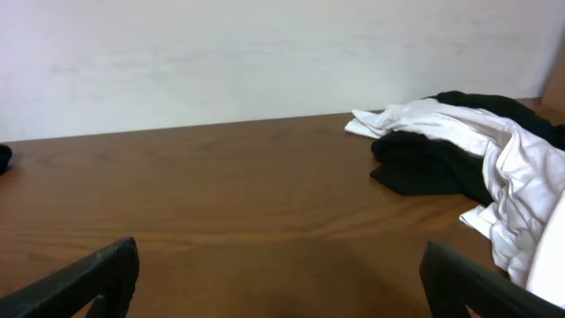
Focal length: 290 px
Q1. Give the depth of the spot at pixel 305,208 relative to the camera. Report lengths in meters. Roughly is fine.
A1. Roughly 0.37 meters from the viewpoint.

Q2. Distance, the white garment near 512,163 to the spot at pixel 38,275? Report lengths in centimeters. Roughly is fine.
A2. Approximately 53 centimeters.

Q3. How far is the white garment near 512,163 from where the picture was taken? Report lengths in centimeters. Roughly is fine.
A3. Somewhere near 31 centimeters.

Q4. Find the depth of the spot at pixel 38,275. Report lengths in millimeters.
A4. Approximately 306 millimeters.

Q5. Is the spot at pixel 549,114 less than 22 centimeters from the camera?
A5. no

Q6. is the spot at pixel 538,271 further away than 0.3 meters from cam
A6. no

